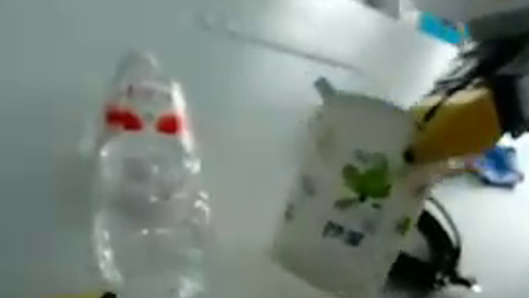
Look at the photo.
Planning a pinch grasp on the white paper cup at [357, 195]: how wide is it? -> 5.9cm
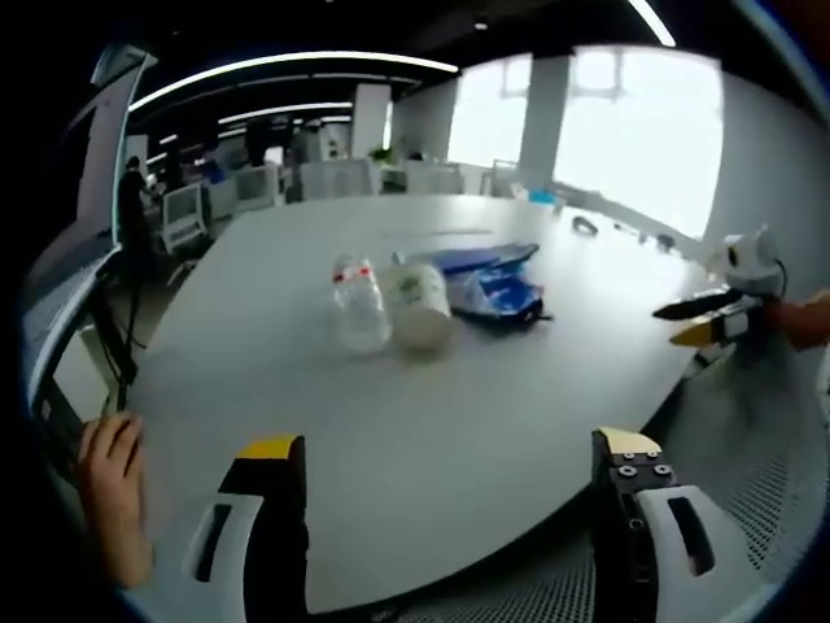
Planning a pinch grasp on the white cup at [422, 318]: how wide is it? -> 5.4cm
